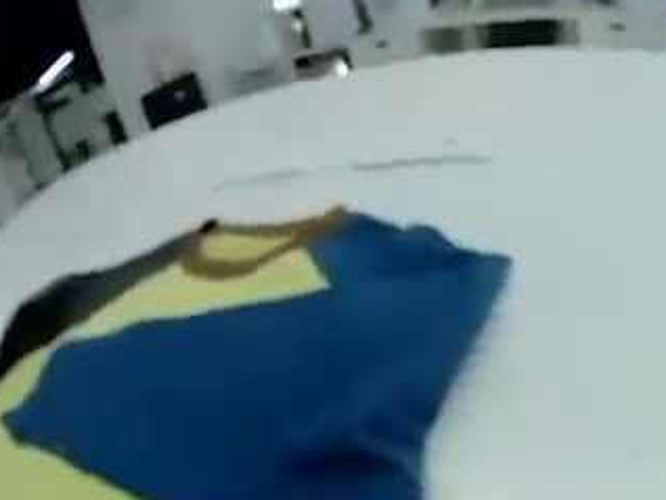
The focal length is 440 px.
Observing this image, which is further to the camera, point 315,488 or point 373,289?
point 373,289

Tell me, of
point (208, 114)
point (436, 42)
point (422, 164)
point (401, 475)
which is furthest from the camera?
point (436, 42)

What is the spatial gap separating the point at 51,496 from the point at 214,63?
2772 mm

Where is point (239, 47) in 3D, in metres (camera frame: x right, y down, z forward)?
(-0.660, -1.365, 2.688)

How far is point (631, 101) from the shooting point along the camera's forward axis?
0.381m

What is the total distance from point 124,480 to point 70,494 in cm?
4.1

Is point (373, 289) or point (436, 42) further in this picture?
point (436, 42)

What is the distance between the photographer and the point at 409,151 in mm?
375

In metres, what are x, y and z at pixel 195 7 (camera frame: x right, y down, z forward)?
(-0.903, -1.530, 2.362)

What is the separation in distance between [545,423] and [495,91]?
0.477 meters

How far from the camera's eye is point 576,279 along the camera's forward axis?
17.8 centimetres

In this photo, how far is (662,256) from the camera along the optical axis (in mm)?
171

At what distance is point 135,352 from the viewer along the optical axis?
23.6cm

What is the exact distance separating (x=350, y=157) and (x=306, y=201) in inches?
3.25

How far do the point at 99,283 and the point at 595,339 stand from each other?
1.228 ft

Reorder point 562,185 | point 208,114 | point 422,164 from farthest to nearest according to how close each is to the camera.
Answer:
point 208,114 > point 422,164 > point 562,185

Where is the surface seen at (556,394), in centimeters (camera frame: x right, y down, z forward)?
(7.7, 4.9, 13.3)

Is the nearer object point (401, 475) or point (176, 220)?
point (401, 475)

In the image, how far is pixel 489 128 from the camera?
385 millimetres

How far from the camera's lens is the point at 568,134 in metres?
0.329

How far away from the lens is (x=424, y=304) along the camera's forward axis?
18.9 centimetres

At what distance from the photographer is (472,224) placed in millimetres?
245

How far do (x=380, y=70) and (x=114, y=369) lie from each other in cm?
80.7
